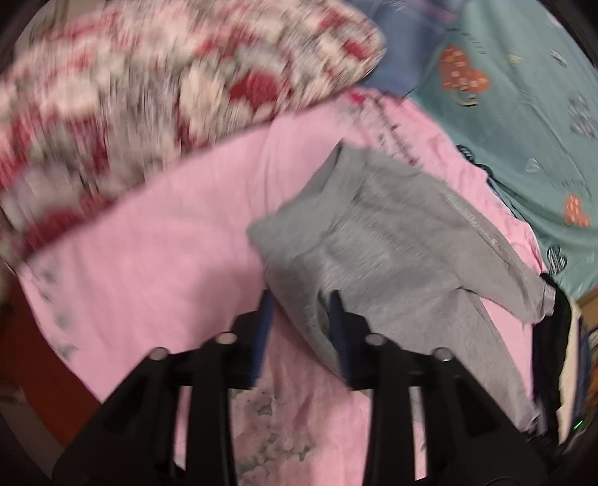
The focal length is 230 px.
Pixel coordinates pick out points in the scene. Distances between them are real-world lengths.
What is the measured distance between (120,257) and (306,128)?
28.7 centimetres

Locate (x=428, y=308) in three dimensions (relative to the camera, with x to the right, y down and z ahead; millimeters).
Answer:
(136, 74, 207)

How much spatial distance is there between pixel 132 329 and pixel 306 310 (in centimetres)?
12.3

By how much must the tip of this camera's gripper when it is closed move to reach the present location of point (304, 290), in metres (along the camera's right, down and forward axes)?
(0.004, 0.003, 0.037)

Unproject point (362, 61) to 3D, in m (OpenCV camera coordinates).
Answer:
(0.126, -0.355, 0.348)

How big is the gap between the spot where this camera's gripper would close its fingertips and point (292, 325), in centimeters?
4.5

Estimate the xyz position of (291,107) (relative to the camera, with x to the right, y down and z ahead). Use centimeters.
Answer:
(-1.2, -19.3, 30.3)

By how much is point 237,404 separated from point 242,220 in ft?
0.49

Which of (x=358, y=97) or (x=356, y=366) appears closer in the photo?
(x=356, y=366)

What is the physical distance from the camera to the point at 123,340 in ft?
0.34

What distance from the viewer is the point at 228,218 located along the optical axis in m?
0.20

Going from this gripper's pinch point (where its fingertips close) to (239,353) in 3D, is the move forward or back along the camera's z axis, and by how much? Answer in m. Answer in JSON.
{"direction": "back", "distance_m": 0.056}

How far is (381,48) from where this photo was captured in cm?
36.2

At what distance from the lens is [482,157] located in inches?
18.48

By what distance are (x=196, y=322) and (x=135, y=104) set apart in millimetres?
172

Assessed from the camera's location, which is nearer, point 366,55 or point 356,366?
point 356,366

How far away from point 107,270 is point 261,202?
152mm

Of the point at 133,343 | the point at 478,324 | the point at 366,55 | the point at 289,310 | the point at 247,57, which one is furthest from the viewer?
the point at 366,55

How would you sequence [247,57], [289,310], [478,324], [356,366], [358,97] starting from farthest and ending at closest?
[358,97]
[478,324]
[247,57]
[289,310]
[356,366]

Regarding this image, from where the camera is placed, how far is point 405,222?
251mm

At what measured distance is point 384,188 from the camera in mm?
270

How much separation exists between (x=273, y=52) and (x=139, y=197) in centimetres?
22.6

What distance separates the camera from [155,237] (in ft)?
0.52

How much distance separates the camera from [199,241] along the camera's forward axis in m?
0.17

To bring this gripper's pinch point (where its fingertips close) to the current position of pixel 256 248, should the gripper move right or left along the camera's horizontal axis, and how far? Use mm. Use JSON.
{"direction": "left", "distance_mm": 36}

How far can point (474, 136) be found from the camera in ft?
1.52

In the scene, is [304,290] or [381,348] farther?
[304,290]
